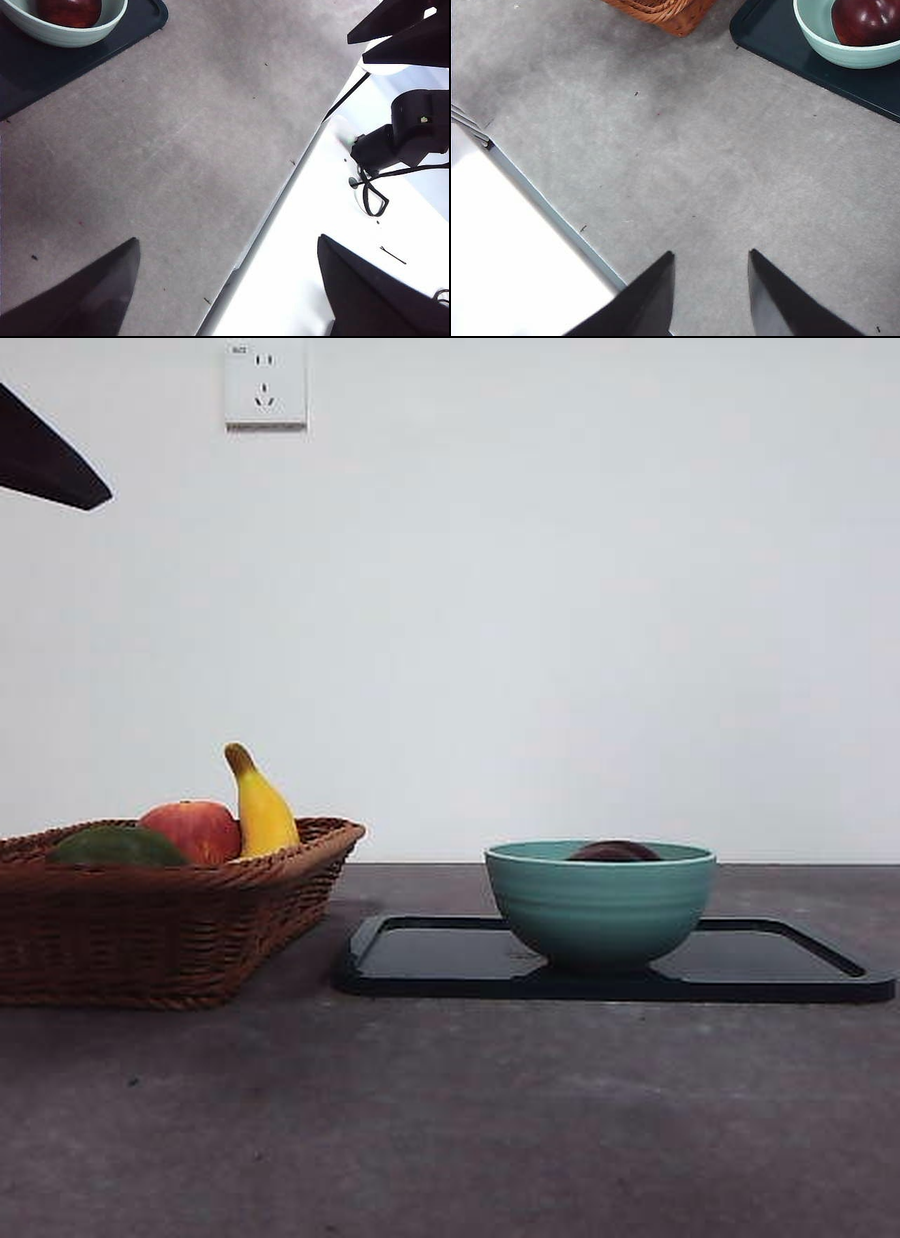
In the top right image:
in-plane offset from the gripper's centerline to the plum near (873,15): 127 millimeters right, then 89 millimeters up.
